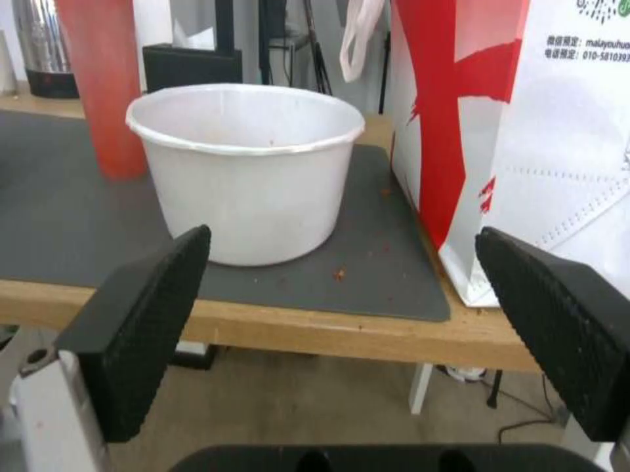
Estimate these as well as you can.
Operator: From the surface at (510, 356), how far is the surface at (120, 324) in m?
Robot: approximately 0.281 m
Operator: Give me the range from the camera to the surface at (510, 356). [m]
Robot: approximately 0.257 m
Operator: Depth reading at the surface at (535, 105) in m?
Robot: approximately 0.225 m
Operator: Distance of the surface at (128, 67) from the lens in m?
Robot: approximately 0.381 m
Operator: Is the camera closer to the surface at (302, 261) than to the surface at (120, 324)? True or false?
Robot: false
